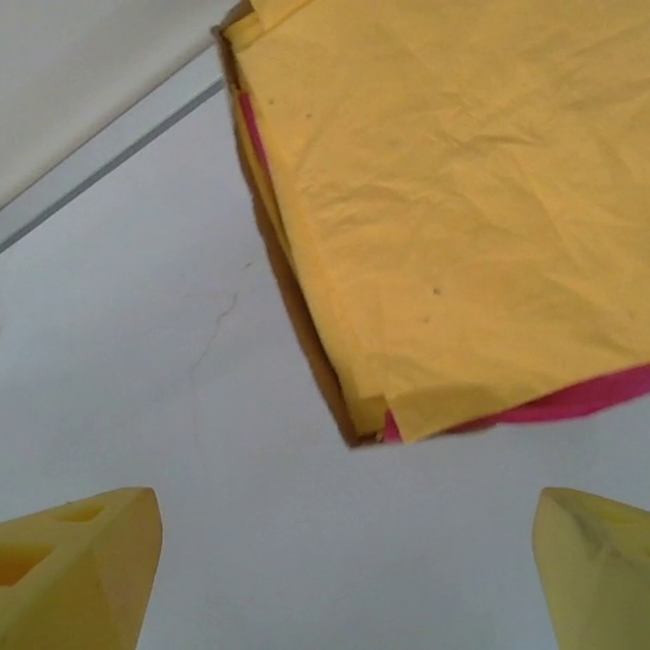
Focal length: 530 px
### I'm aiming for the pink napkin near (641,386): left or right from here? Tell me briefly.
Right.

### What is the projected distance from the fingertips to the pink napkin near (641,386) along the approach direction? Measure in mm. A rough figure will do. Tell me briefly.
104 millimeters along the approach axis.

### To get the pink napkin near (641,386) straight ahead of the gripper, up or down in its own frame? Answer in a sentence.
The gripper should go down.

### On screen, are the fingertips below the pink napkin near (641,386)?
Yes.

